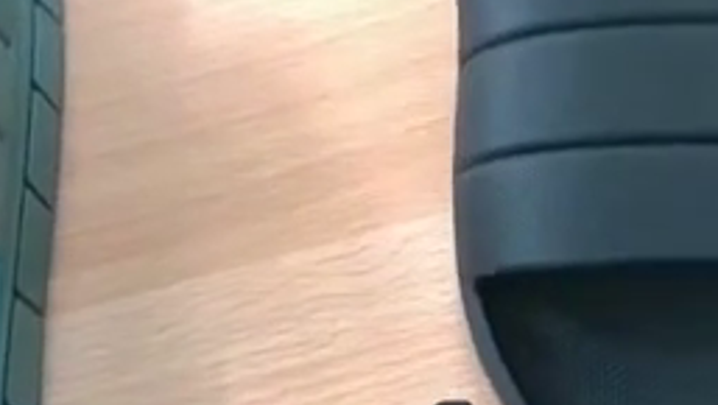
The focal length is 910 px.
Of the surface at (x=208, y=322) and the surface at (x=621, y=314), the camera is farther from the surface at (x=208, y=322).
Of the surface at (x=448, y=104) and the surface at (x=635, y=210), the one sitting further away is the surface at (x=448, y=104).
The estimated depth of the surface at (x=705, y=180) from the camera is 6.2 inches.
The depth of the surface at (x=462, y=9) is 7.4 inches.
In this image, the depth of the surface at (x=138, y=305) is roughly 9.0 inches.
